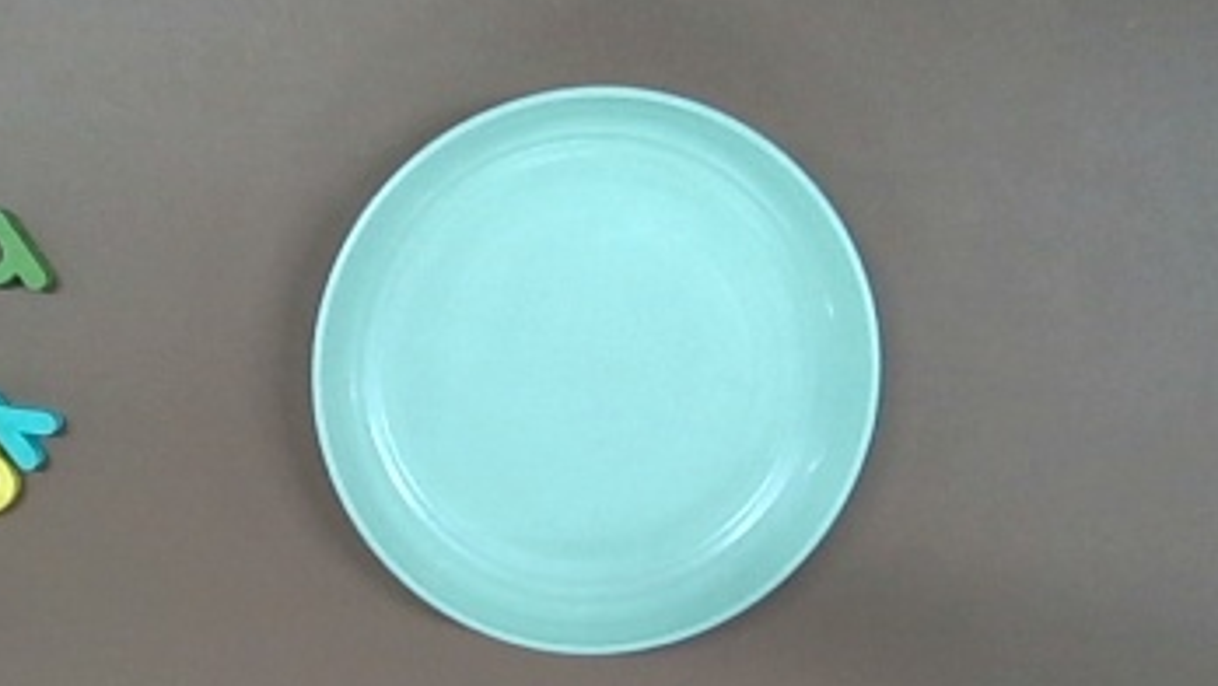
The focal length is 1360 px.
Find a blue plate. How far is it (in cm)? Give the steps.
Location: (596, 341)
Edges: (596, 89), (596, 652)
Span in pixels = 652 - 89 = 563 px
Actual span ≈ 19.9 cm
Distance from the camera = focal length · actual span / span in pixels = 1360 · 19.9 / 563 = 48.1 cm
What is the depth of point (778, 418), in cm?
49.5
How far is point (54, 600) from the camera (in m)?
0.520
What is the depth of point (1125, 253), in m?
0.487
